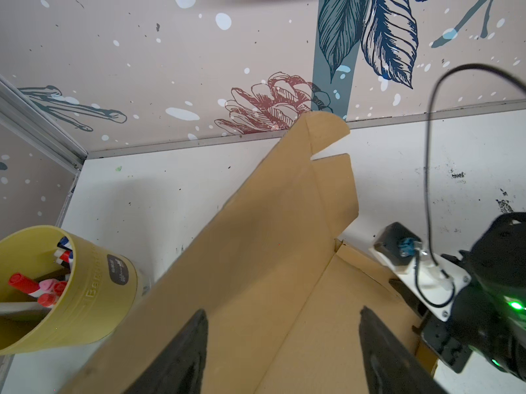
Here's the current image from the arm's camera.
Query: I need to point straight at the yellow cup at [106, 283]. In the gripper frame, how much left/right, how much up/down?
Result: Left: 8.1 in, then down: 4.8 in.
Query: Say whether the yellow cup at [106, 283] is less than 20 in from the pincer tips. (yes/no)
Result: Yes.
